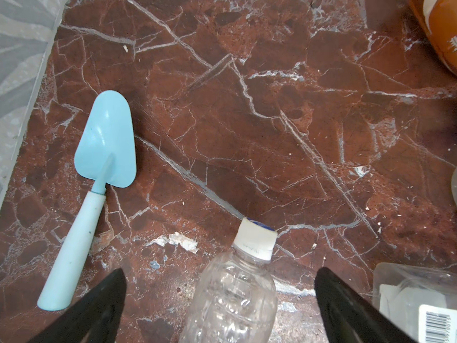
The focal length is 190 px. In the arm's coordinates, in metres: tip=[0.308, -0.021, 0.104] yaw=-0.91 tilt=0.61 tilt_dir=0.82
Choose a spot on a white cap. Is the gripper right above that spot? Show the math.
White cap: pixel (256, 240)
Spot straight below the gripper: (229, 240)
Offset right in the image: about 0.022 m
Offset up in the image: about 0.009 m
Image right, in the arm's axes = (cos(yaw), sin(yaw)) = (cos(-0.91), sin(-0.91)) = (0.614, -0.790)
Image up, in the arm's axes = (-sin(yaw), cos(yaw)) = (0.790, 0.614)
Move = offset right * image right + offset up * image up = 0.022 * (0.614, -0.790) + 0.009 * (0.790, 0.614) = (0.021, -0.012) m
Goal = tip + move = (0.308, -0.021) + (0.021, -0.012) = (0.329, -0.033) m
Distance to move = sqrt(0.021^2 + (-0.012)^2) = 0.024 m
Lined up (within 0.02 m)? 0.024 >= 0.02, so no
